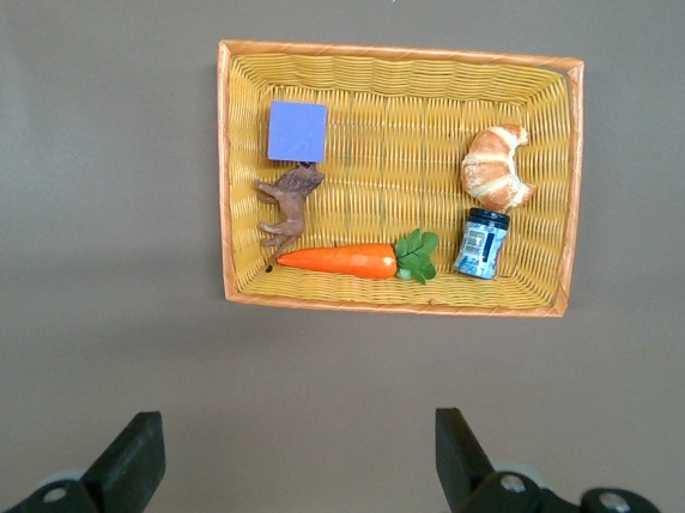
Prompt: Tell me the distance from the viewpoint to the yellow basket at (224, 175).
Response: about 49cm

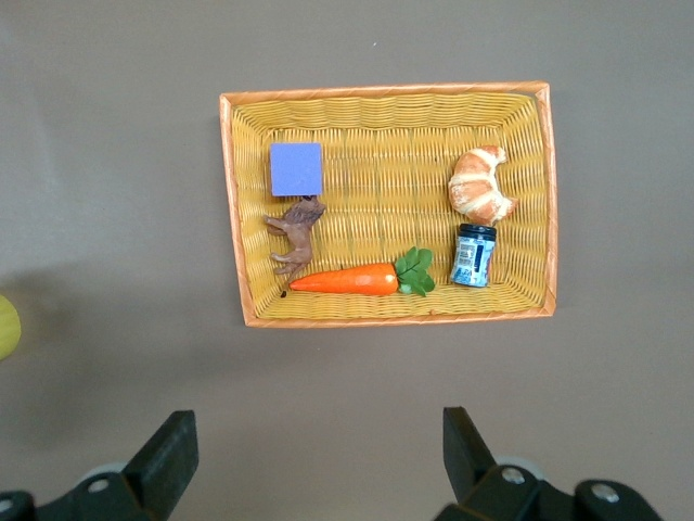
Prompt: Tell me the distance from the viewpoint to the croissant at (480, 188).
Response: about 52cm

